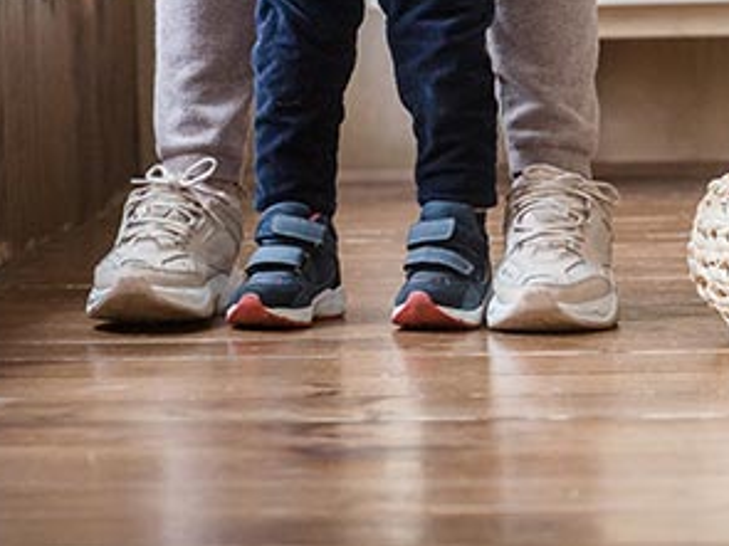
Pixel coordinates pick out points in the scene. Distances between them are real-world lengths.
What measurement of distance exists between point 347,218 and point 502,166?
1.88ft

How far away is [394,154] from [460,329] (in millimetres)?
1441

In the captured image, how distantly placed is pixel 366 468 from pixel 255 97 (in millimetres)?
664

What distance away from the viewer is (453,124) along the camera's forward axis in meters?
1.61

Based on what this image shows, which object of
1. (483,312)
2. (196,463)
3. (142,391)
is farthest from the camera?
(483,312)

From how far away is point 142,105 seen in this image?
2977 mm

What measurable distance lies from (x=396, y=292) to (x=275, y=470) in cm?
66

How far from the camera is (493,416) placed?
1.24 m

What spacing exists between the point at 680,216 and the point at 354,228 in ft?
1.14

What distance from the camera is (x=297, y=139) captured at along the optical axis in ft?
5.38

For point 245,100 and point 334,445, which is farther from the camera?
point 245,100

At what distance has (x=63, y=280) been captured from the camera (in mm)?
1926

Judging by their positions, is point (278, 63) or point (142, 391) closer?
point (142, 391)

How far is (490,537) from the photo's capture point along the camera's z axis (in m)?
0.96

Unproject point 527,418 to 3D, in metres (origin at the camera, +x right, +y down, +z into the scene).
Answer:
(0.09, 0.08, 1.23)

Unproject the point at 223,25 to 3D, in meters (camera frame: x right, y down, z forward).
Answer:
(-0.11, -0.19, 1.70)

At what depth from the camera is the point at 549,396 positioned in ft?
4.26

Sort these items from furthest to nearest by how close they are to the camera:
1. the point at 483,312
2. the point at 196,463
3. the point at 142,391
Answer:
the point at 483,312 > the point at 142,391 > the point at 196,463

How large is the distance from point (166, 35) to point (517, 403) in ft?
1.85

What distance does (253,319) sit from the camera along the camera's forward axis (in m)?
1.58

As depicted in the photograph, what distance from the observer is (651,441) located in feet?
3.83

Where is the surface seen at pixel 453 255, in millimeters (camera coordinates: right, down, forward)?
(64, -12, 1598)

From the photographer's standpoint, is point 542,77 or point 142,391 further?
point 542,77
